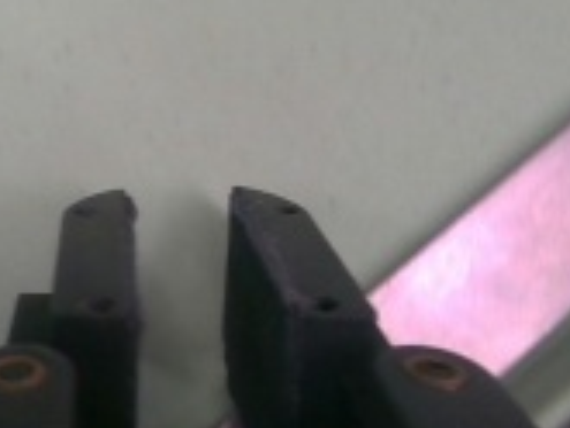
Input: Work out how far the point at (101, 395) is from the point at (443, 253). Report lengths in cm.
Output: Around 6.2 cm.
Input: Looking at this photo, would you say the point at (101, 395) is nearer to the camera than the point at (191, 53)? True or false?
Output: True.
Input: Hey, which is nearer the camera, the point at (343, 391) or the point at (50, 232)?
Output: The point at (343, 391).
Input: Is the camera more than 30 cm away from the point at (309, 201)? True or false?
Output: False.
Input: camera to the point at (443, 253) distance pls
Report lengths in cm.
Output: Around 11.8 cm.
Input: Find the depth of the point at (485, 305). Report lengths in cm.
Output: Around 11.8 cm.
